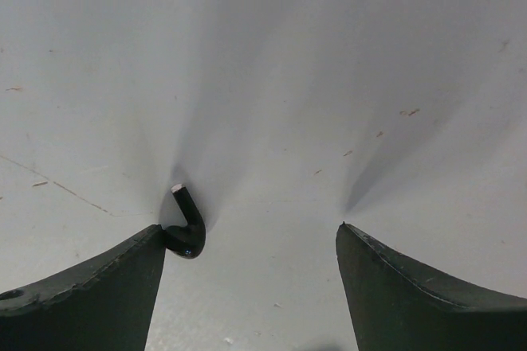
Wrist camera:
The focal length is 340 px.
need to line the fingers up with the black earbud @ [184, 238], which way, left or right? For the black earbud @ [184, 238], it's left.
